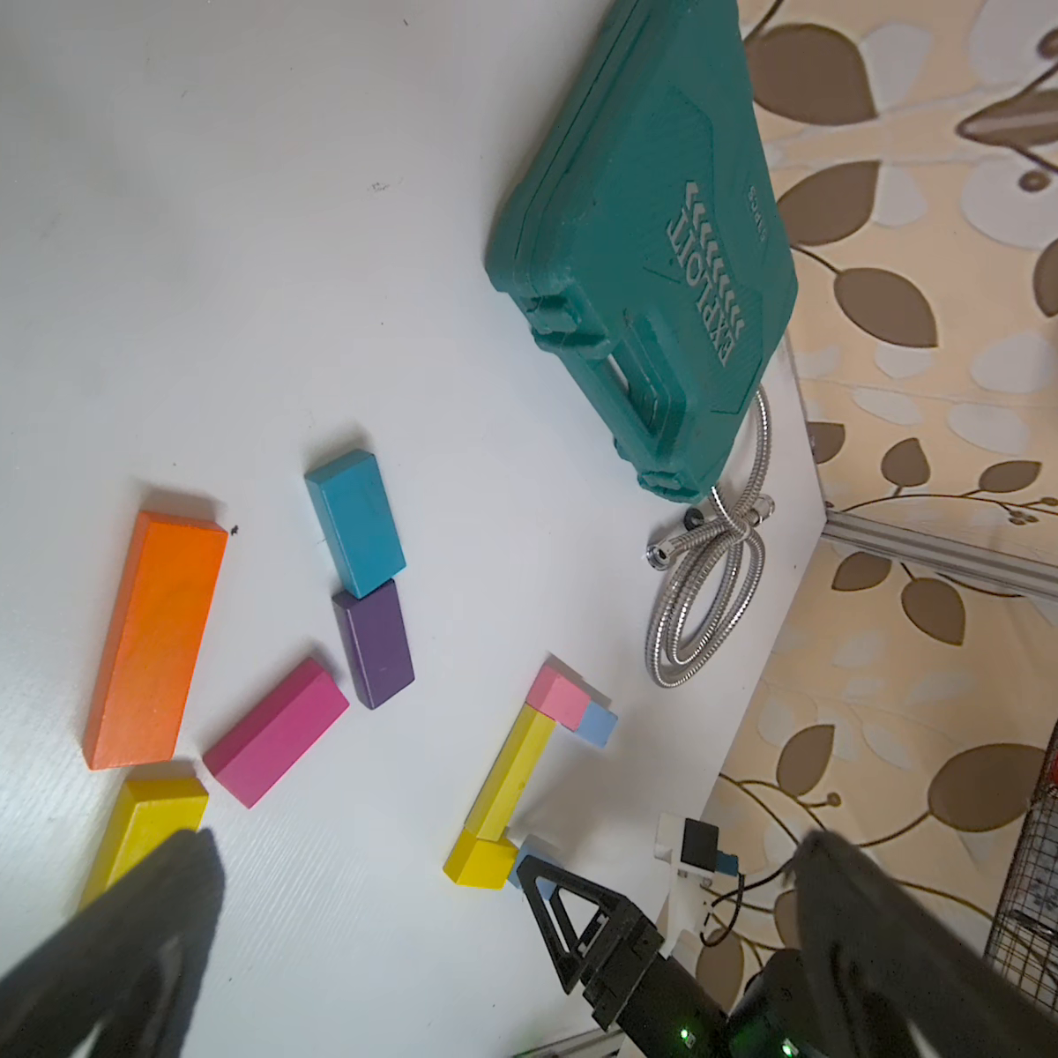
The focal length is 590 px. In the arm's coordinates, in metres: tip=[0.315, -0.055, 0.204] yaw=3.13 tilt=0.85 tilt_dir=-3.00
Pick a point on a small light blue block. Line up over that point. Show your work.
Small light blue block: at (347, 490)
Going straight down, the gripper lands at: (127, 556)
Offset right in the image ≈ 0.087 m
Offset up in the image ≈ 0.005 m
Image right, in the arm's axes = (cos(yaw), sin(yaw)) = (cos(3.13), sin(3.13)) = (-1.000, 0.012)
Image up, in the arm's axes = (-sin(yaw), cos(yaw)) = (-0.012, -1.000)
Move = offset right · image right + offset up · image up = 0.087 · (-1.000, 0.012) + 0.005 · (-0.012, -1.000) = (-0.087, -0.004) m
New position = tip + move = (0.315, -0.055) + (-0.087, -0.004) = (0.228, -0.059) m
Length of the move = √((-0.087)² + (-0.004)²) = 0.087 m
Lined up already (within 0.02 m)? 0.087 ≥ 0.02, so no
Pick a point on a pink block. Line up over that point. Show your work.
Pink block: at (265, 743)
Going straight down, the gripper lands at: (127, 556)
Offset right in the image ≈ 0.036 m
Offset up in the image ≈ -0.095 m
Image right, in the arm's axes = (cos(yaw), sin(yaw)) = (cos(3.13), sin(3.13)) = (-1.000, 0.012)
Image up, in the arm's axes = (-sin(yaw), cos(yaw)) = (-0.012, -1.000)
Move = offset right · image right + offset up · image up = 0.036 · (-1.000, 0.012) + (-0.095) · (-0.012, -1.000) = (-0.035, 0.095) m
New position = tip + move = (0.315, -0.055) + (-0.035, 0.095) = (0.280, 0.040) m
Length of the move = √((-0.035)² + 0.095²) = 0.101 m
Lined up already (within 0.02 m)? 0.101 ≥ 0.02, so no
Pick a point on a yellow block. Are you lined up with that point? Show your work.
Yellow block: at (512, 769)
Going straight down, the gripper lands at: (127, 556)
Offset right in the image ≈ 0.195 m
Offset up in the image ≈ -0.209 m
Image right, in the arm's axes = (cos(yaw), sin(yaw)) = (cos(3.13), sin(3.13)) = (-1.000, 0.012)
Image up, in the arm's axes = (-sin(yaw), cos(yaw)) = (-0.012, -1.000)
Move = offset right · image right + offset up · image up = 0.195 · (-1.000, 0.012) + (-0.209) · (-0.012, -1.000) = (-0.192, 0.211) m
New position = tip + move = (0.315, -0.055) + (-0.192, 0.211) = (0.123, 0.156) m
Length of the move = √((-0.192)² + 0.211²) = 0.285 m
Lined up (within 0.02 m)? 0.285 ≥ 0.02, so no
